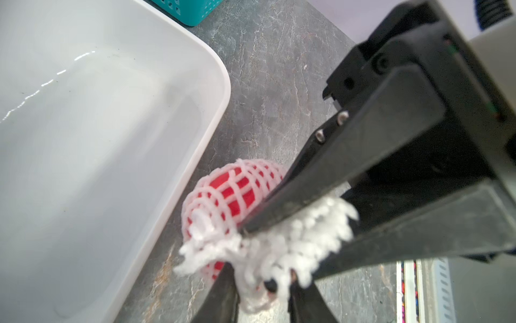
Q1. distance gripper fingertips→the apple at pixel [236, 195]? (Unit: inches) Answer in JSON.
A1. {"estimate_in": 1.5}

